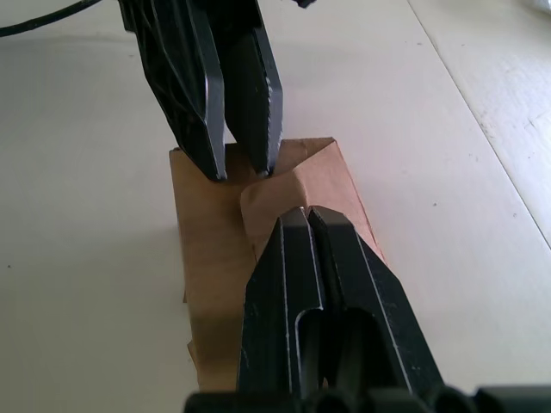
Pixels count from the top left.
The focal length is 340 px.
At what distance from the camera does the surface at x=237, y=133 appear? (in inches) 5.1 inches
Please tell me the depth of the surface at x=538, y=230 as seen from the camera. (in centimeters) 21.7 centimeters
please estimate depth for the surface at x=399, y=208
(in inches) 8.0 inches
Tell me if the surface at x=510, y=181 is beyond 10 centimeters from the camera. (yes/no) yes
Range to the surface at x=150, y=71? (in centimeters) 10.6 centimeters
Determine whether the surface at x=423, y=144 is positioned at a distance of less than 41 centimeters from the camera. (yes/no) yes
